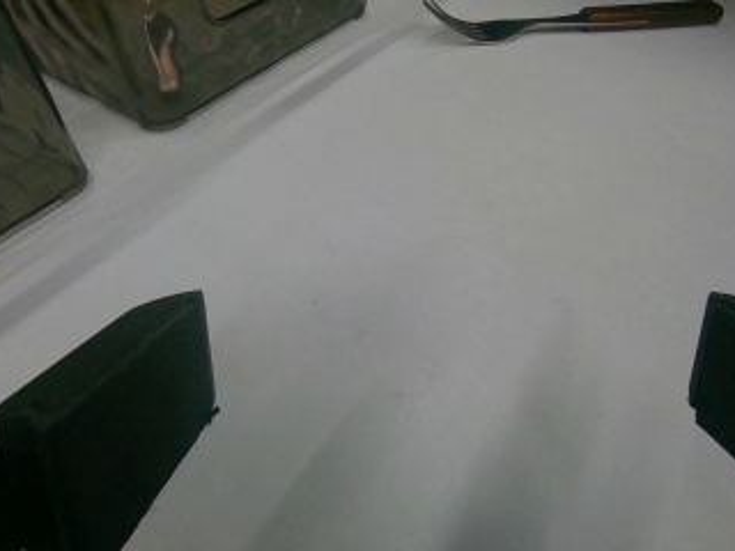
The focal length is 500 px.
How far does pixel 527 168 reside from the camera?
208 millimetres

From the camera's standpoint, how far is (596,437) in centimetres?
13.6

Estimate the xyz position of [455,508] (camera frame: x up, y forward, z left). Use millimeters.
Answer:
(-59, 124, -22)

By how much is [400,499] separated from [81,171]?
0.515 ft

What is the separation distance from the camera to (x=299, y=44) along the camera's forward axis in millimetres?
250

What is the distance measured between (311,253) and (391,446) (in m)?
0.072

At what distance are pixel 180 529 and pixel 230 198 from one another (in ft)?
0.367

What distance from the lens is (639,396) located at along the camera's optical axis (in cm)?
14.5

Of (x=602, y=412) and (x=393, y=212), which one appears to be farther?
(x=393, y=212)

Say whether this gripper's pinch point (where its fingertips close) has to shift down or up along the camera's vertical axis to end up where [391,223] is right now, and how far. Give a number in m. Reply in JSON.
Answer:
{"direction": "up", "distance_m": 0.026}

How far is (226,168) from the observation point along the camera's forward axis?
199mm

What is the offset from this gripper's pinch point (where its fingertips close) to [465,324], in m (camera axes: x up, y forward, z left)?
(-0.009, 0.046, -0.013)

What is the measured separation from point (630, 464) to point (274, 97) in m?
0.201

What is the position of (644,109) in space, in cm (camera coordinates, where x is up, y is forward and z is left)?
(8.5, 24.3, -14.1)

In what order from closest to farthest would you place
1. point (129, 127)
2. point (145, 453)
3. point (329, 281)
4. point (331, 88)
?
point (145, 453) → point (329, 281) → point (129, 127) → point (331, 88)

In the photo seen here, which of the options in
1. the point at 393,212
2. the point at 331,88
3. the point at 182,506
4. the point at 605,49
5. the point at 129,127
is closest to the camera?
the point at 182,506

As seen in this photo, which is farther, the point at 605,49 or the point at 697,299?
the point at 605,49

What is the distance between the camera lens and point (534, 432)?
0.449 feet

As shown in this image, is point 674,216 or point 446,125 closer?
point 674,216

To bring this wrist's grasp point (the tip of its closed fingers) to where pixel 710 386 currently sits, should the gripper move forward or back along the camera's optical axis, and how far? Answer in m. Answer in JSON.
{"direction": "back", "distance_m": 0.037}

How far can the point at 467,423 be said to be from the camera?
13.8 cm

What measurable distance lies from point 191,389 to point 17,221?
128mm

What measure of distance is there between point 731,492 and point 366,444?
0.100 meters

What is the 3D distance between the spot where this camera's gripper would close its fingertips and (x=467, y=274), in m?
0.062

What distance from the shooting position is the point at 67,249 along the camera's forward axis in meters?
0.171

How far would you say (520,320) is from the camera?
0.526 feet

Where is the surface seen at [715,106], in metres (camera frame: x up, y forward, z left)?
(0.089, 0.248, -0.183)
